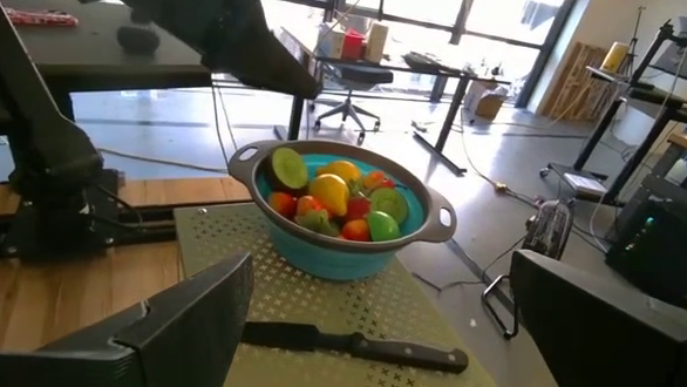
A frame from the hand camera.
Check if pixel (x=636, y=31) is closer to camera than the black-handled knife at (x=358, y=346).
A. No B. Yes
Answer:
A
